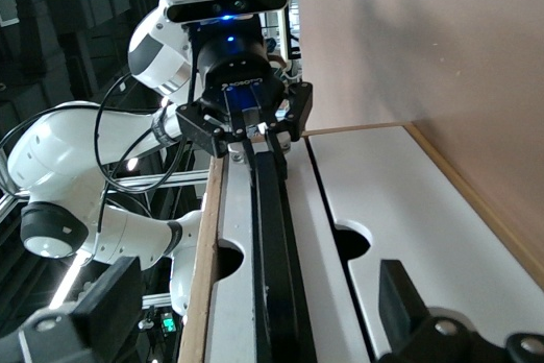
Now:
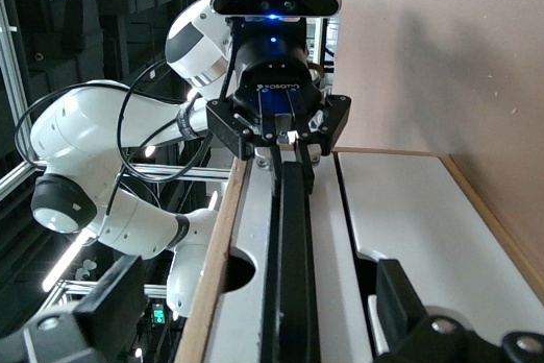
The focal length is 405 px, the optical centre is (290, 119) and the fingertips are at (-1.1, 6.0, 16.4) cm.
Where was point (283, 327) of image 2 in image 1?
[270, 298]
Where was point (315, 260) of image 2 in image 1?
[296, 238]
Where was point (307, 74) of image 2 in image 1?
[268, 67]
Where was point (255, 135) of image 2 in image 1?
[226, 132]
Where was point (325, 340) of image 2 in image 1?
[312, 305]
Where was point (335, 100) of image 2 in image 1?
[297, 88]
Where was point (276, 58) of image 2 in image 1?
[236, 56]
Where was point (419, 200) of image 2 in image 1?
[387, 169]
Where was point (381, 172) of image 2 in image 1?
[351, 148]
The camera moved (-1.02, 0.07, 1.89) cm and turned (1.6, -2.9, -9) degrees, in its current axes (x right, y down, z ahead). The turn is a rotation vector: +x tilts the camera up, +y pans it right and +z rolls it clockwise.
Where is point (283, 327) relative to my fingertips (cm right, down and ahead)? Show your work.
Match in image 1: (270, 298)
Lens distortion: small
With the camera's turn undone = (270, 298) rotated by (-1.6, 2.9, 9) degrees = (261, 307)
Shift in x = 261 − 283 = -22 px
Pixels from centre = 261 − 290 = -29 px
Depth = (focal length × move right − pixels from centre × move ahead) / shift = (405 × (-1.02) − (-29) × 1.89) / (-22) = (-413.1 − (-54.81)) / (-22) = -358.29 / (-22) = 16.3 cm
Right of the camera = (x − centre x) × depth / focal length = (283 − 290) × 16.3 / 405 = -0.3 cm
Down from the camera = (y − centre y) × depth / focal length = (327 − 119) × 16.3 / 405 = 8.4 cm
Offset = (right, down, depth) − fingertips = (-0.3, 8.4, 16.3) − (-1.1, 6.0, 16.4) = (0.8, 2.4, -0.1) cm
Between the fingers? no
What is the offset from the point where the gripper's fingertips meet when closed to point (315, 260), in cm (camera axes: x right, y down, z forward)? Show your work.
Match in image 1: (296, 238)
Lens distortion: small
With the camera's turn undone = (296, 238) rotated by (-1.6, 2.9, 9) degrees = (297, 252)
Shift in x = 297 − 315 = -18 px
Pixels from centre = 297 − 290 = 7 px
Depth = (focal length × move right − pixels from centre × move ahead) / shift = (405 × (-1.02) − 7 × 1.89) / (-18) = (-413.1 − 13.23) / (-18) = -426.33 / (-18) = 23.7 cm
Right of the camera = (x − centre x) × depth / focal length = (315 − 290) × 23.7 / 405 = 1.5 cm
Down from the camera = (y − centre y) × depth / focal length = (260 − 119) × 23.7 / 405 = 8.3 cm
Offset = (right, down, depth) − fingertips = (1.5, 8.3, 23.7) − (-1.1, 6.0, 16.4) = (2.6, 2.3, 7.3) cm
Between the fingers? no
